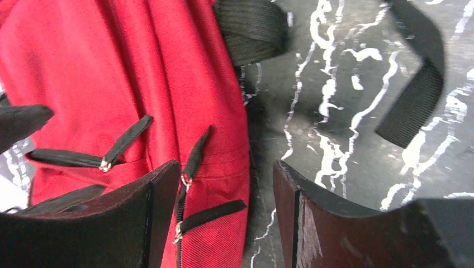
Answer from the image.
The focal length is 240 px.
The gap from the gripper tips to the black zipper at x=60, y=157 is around 176 millimeters.
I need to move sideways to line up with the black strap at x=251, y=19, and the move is 18 millimeters to the right.
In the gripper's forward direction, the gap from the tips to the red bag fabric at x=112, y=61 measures 69 millimeters.
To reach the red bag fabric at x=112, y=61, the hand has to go left.
